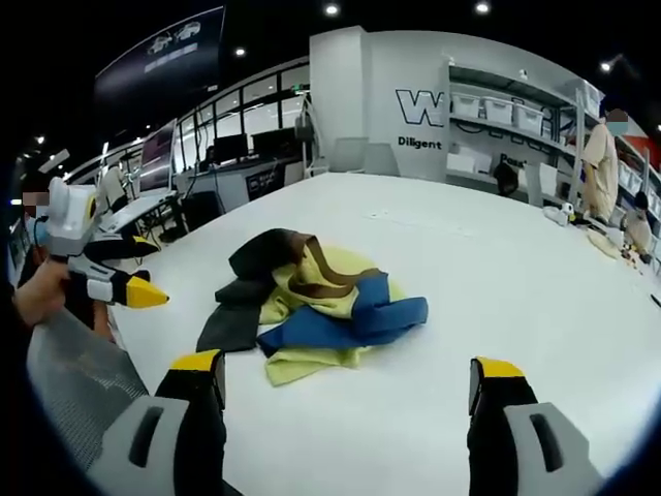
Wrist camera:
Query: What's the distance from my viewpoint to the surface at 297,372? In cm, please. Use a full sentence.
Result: From the viewpoint of this photo, the surface at 297,372 is 19.9 centimetres away.
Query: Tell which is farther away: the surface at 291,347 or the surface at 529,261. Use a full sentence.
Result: When the surface at 291,347 and the surface at 529,261 are compared by camera distance, the farther is the surface at 529,261.
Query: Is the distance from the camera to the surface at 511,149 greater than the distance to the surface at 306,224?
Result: Yes.
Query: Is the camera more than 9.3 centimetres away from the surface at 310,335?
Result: Yes.
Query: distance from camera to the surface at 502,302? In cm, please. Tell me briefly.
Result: The surface at 502,302 sits 26.6 centimetres from the camera.
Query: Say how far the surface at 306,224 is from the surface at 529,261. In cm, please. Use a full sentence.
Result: A string stretched from the surface at 306,224 to the surface at 529,261 would measure 53.9 centimetres.
